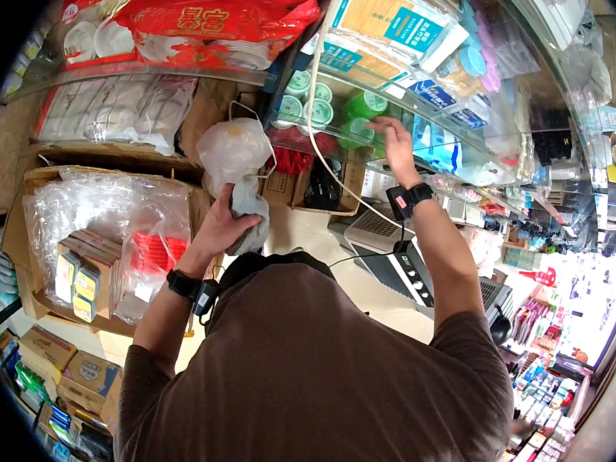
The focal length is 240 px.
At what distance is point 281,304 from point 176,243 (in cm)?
31.9

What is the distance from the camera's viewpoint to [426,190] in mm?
439

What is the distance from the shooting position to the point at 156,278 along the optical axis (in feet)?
1.507

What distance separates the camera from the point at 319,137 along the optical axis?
780mm

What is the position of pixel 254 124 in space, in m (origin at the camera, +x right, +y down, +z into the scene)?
(-0.146, -0.277, 0.565)

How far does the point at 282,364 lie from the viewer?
24.1cm

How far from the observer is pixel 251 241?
451 mm

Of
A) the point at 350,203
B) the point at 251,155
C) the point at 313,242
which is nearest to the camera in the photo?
the point at 251,155

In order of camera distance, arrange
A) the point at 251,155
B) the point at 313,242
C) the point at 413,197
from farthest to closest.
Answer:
the point at 313,242, the point at 251,155, the point at 413,197

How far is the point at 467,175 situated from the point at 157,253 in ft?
2.908

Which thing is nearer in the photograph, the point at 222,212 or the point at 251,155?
the point at 222,212

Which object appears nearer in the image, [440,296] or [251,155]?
[440,296]

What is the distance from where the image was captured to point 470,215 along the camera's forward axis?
1.100m

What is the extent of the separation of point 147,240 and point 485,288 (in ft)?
5.990

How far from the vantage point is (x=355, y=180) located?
0.996m

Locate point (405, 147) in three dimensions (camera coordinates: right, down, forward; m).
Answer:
(0.205, -0.181, 0.451)

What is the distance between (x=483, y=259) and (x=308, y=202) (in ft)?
4.197

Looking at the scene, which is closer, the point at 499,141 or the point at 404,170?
the point at 499,141

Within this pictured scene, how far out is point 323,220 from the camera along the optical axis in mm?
1533

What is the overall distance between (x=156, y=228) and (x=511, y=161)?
31.67 inches

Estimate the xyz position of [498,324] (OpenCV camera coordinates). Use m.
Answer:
(1.182, 0.599, 1.039)

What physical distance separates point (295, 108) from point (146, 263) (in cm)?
58.9

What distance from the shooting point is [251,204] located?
0.417m
